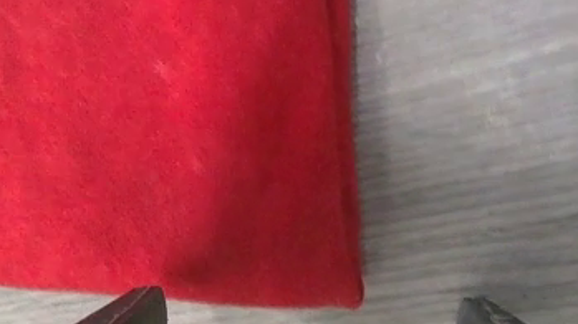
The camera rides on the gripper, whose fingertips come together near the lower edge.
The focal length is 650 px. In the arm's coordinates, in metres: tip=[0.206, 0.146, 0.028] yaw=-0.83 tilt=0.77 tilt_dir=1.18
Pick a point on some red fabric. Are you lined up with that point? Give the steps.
Red fabric: at (70, 48)
Spot straight below the gripper: (318, 304)
Gap right in the image ≈ -0.061 m
Gap up in the image ≈ 0.060 m
Image right, in the arm's axes = (cos(yaw), sin(yaw)) = (cos(-0.83), sin(-0.83)) = (0.675, -0.738)
Image up, in the arm's axes = (-sin(yaw), cos(yaw)) = (0.738, 0.675)
Move = gap right * image right + gap up * image up = -0.061 * (0.675, -0.738) + 0.060 * (0.738, 0.675) = (0.003, 0.086) m
Target = tip + move = (0.206, 0.146) + (0.003, 0.086) = (0.209, 0.232) m
Length of the move = sqrt(0.003^2 + 0.086^2) = 0.086 m
Lined up (within 0.02 m)? 0.086 >= 0.02, so no
